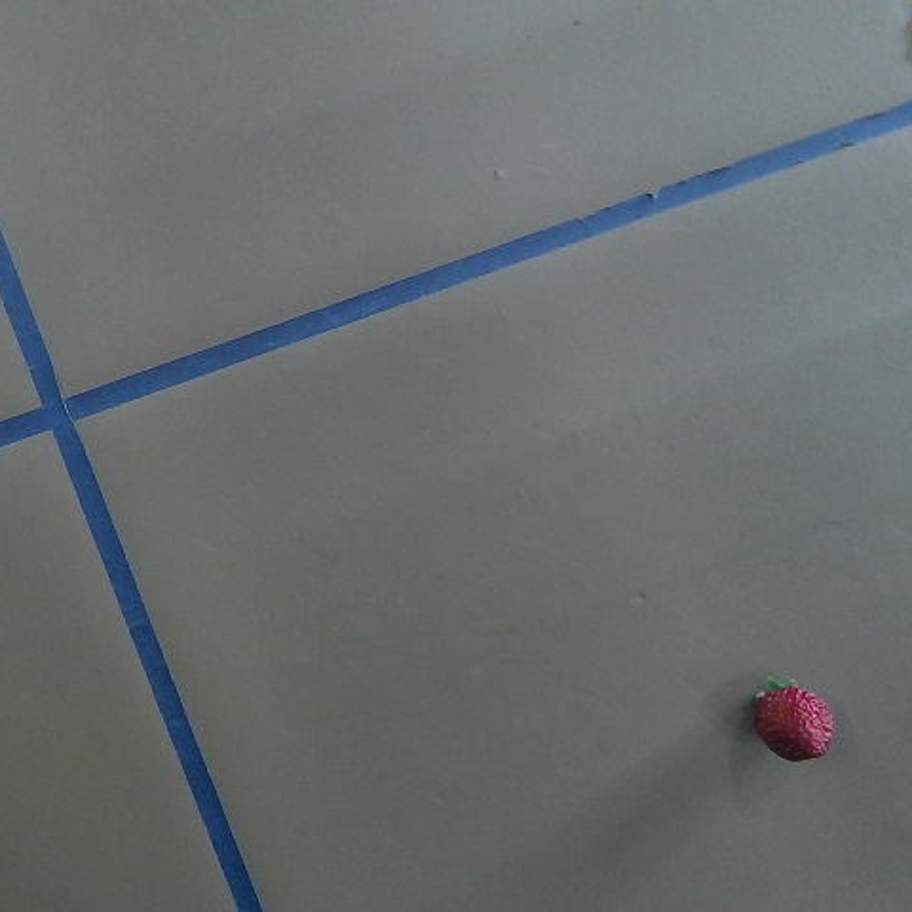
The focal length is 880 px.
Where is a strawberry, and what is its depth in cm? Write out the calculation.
Location: (793, 717)
Endpoints: (775, 751), (810, 692)
Span in the image = √((810 − 775)² + (751 − 692)²) = 69 px
Physical span ≈ 2.9 cm
Depth = focal length × physical span / span in the image = 880 × 2.9 / 69 = 37.0 cm
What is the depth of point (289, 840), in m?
0.379
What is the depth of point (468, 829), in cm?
38.3
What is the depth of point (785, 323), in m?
0.381
